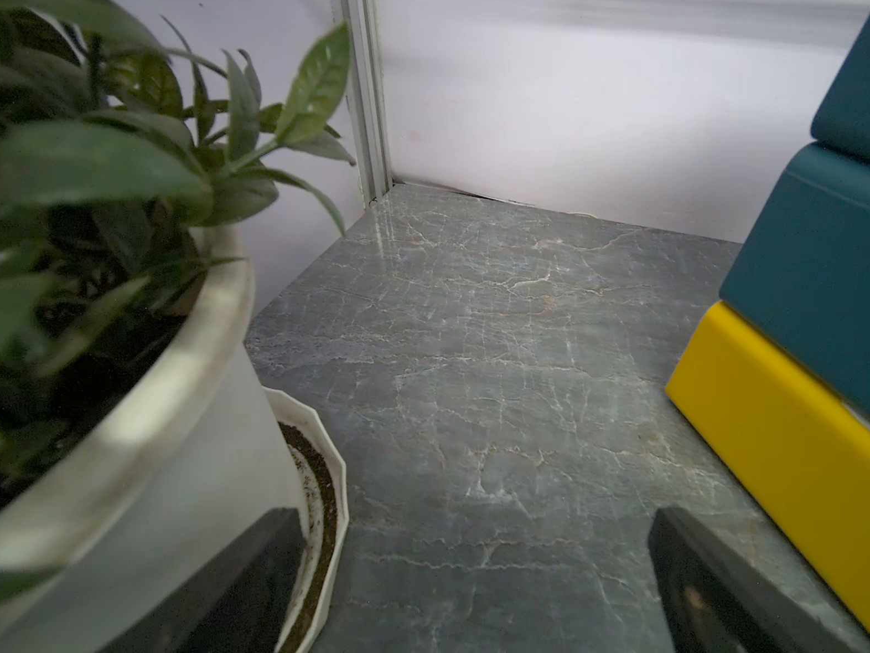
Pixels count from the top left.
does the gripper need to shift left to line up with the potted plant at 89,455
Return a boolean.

True

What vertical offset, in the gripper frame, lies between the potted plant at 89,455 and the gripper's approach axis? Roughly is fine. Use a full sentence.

In end-effector coordinates, the vertical delta from the gripper's pointing axis to the potted plant at 89,455 is 42 mm up.

